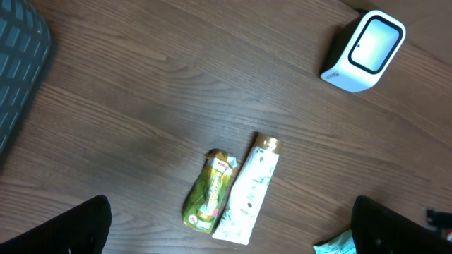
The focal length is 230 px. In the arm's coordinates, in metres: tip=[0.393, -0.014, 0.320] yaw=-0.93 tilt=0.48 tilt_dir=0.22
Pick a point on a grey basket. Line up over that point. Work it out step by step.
Grey basket: pixel (25, 37)
Where the gripper would land: (188, 143)
Offset right in the image ≈ -0.210 m
Offset up in the image ≈ 0.143 m
Image right, in the arm's axes = (cos(yaw), sin(yaw)) = (cos(-0.93), sin(-0.93)) = (0.598, -0.802)
Image up, in the arm's axes = (-sin(yaw), cos(yaw)) = (0.802, 0.598)
Move = offset right × image right + offset up × image up = -0.210 × (0.598, -0.802) + 0.143 × (0.802, 0.598) = (-0.011, 0.254) m
New position = tip + move = (0.393, -0.014) + (-0.011, 0.254) = (0.382, 0.240) m
Distance to move = √((-0.011)² + 0.254²) = 0.254 m
Already lined up (within 0.02 m)? 0.254 ≥ 0.02, so no
